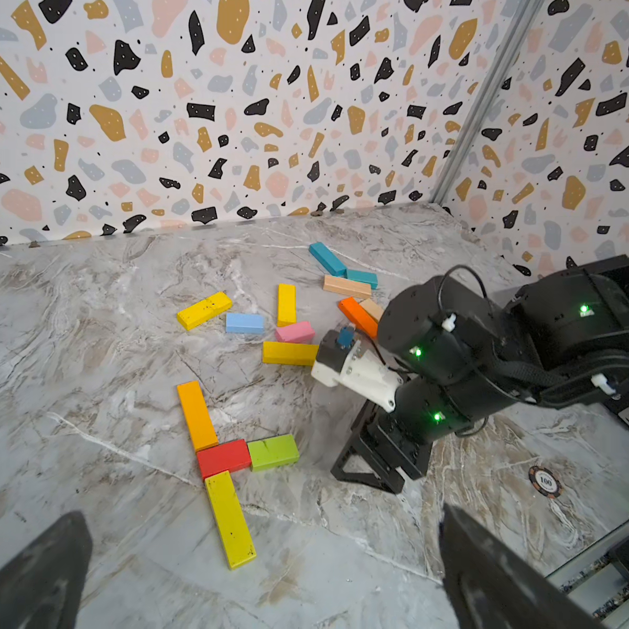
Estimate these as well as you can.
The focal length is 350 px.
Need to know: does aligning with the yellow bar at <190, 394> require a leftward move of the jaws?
Yes.
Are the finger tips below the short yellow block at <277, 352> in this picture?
Yes.
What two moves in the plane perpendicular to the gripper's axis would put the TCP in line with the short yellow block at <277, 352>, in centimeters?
Right: 2.2 cm / down: 18.3 cm.
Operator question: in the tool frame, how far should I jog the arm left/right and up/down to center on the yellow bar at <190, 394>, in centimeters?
Left: 9.5 cm / down: 19.7 cm.
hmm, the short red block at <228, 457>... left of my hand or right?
Left.
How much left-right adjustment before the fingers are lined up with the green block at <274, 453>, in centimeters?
Right: 1.4 cm.
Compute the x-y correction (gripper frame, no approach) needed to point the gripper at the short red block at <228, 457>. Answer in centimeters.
Left: 4.0 cm / down: 23.0 cm.
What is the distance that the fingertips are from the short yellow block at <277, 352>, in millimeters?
435 mm.
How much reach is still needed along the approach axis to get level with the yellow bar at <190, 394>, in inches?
12.5 in.
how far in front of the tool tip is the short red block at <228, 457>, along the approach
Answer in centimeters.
24.7 cm.
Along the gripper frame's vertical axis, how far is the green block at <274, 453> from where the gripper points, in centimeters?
Down: 23.4 cm.
